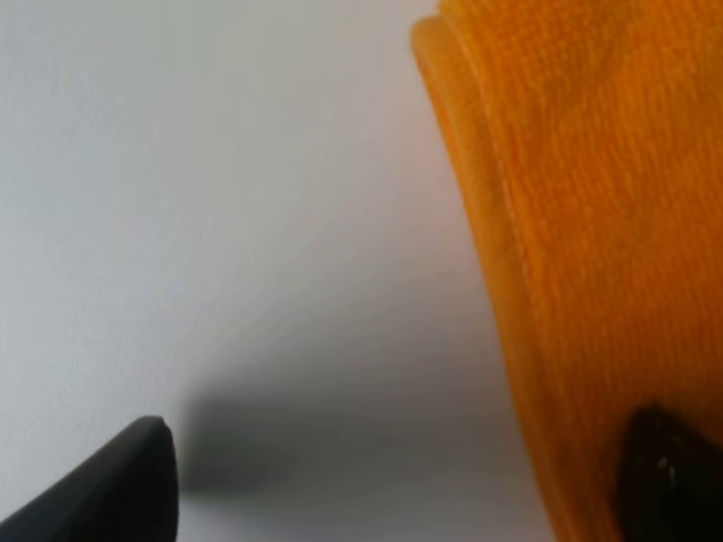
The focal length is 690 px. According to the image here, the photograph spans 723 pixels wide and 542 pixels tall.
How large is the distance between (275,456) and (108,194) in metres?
0.06

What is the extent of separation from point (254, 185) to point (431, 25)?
4.2 centimetres

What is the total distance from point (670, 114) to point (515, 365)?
0.05 m

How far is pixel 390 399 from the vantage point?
132 mm

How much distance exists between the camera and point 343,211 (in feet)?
0.42

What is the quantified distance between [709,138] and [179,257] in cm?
9.2

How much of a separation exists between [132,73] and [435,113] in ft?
0.18

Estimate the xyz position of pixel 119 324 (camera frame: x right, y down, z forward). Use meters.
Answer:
(-0.045, 0.010, 0.129)

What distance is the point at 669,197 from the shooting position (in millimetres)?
112

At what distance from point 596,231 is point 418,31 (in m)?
0.05

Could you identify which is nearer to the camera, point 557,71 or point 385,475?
point 557,71

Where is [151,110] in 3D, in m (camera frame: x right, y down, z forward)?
(-0.038, -0.029, 0.125)

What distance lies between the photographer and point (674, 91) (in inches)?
4.35

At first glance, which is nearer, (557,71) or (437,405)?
(557,71)

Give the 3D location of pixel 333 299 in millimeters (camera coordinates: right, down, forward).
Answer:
(-5, 5, 129)

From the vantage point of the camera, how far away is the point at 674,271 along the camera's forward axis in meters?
0.11

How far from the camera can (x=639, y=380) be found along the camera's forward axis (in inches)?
4.47

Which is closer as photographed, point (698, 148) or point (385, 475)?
point (698, 148)

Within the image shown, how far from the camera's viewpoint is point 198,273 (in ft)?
0.42

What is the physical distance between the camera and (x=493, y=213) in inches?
4.59

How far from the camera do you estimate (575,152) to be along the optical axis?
0.371 feet
